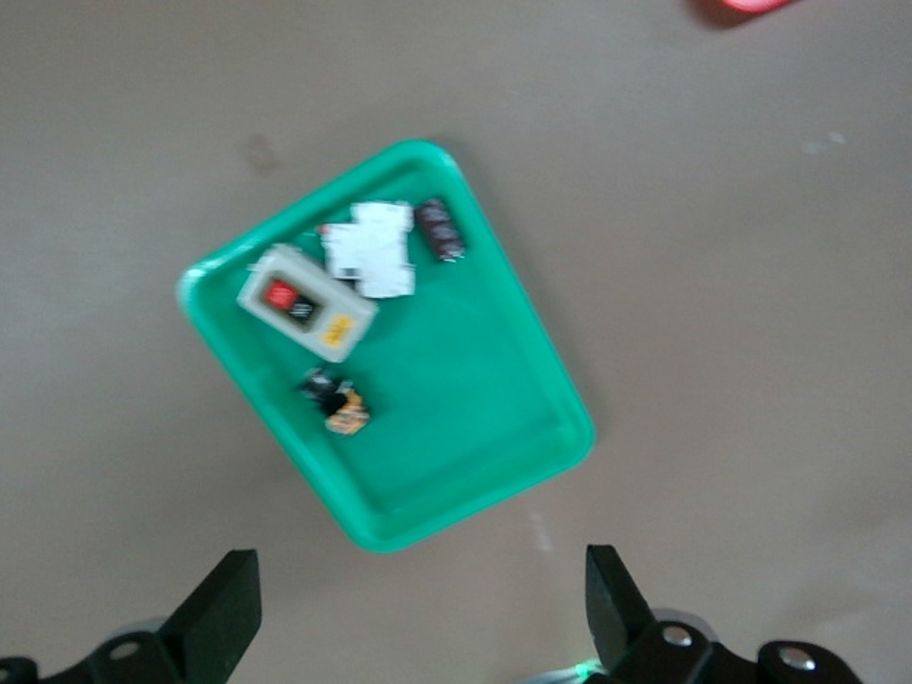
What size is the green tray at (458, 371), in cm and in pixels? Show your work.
Actual span ≈ 33.1 cm
Edges: (300, 199), (468, 515)
Span in the image = √((468 - 300)² + (515 - 199)²) = 358 px
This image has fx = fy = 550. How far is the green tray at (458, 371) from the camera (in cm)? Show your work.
Distance = focal length · actual span / span in the image = 550 · 33.1 / 358 = 50.9 cm
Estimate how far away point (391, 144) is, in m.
0.458
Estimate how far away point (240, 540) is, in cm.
58.1
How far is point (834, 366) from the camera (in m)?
0.531
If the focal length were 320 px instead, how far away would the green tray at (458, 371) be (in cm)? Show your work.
Distance = focal length · actual span / span in the image = 320 · 33.1 / 358 = 29.6 cm
